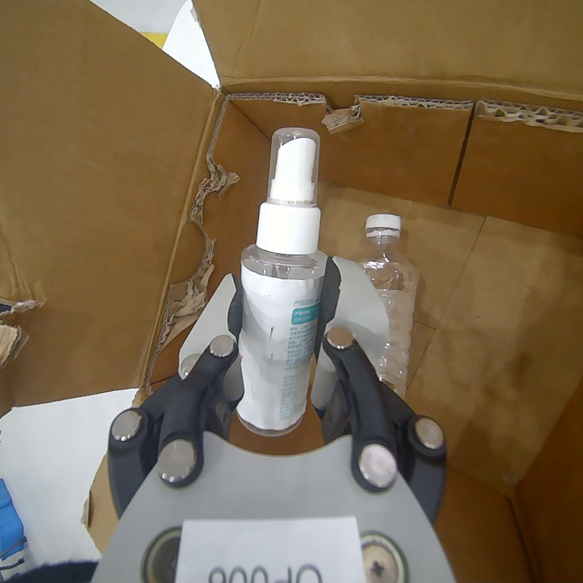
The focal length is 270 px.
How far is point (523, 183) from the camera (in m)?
0.156
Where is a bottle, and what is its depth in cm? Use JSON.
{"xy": [285, 266], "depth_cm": 10.8}
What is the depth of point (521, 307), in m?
0.210
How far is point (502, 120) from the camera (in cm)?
11.2
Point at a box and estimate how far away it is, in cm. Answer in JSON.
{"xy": [98, 207], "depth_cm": 14.6}
